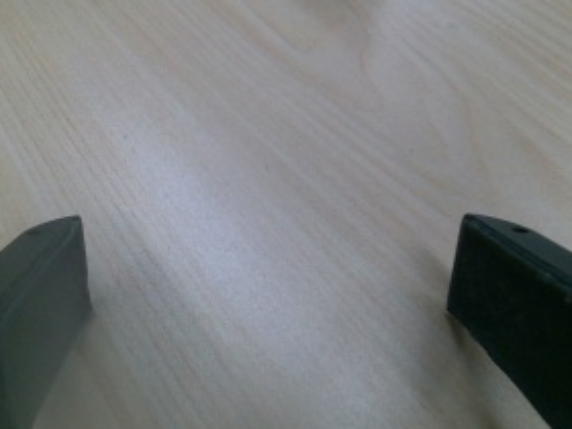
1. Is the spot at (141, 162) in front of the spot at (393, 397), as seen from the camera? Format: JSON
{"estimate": false}
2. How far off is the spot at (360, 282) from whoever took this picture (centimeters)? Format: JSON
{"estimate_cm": 10.8}
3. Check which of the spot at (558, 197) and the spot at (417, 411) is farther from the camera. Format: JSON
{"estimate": "spot at (558, 197)"}
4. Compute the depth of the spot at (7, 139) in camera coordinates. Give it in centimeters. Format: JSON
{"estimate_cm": 11.6}
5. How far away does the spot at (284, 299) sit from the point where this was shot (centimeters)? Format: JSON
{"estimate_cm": 10.4}
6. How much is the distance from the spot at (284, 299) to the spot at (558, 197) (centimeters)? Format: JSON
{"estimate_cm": 7.7}
